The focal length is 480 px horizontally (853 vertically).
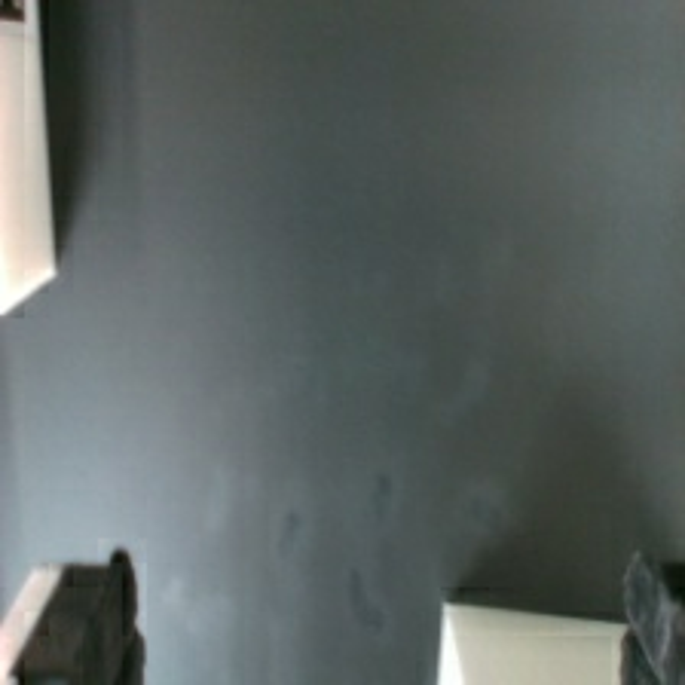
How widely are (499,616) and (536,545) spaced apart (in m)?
0.024

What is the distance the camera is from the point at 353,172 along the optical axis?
0.178 meters

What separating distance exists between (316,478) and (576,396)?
105 millimetres

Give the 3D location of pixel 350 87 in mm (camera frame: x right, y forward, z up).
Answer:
(1, 173, 50)

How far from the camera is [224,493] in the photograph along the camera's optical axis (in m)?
0.200

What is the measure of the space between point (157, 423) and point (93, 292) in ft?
0.122

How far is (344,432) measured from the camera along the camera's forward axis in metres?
0.195

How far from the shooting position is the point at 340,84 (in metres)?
0.173

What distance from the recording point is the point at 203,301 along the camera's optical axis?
0.186 meters

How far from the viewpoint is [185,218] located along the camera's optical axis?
181mm

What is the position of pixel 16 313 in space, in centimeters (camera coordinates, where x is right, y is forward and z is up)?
(-12.8, 18.7, 0.5)

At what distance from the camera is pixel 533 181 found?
17.8cm

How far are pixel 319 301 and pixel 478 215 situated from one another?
0.205 ft

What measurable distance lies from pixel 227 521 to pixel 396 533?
7.0 centimetres

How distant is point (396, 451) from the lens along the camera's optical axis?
196 millimetres

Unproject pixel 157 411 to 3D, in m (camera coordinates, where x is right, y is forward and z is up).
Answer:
(-0.076, 0.194, -0.017)

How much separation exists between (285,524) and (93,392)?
8.2 centimetres

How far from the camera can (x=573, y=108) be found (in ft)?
0.571
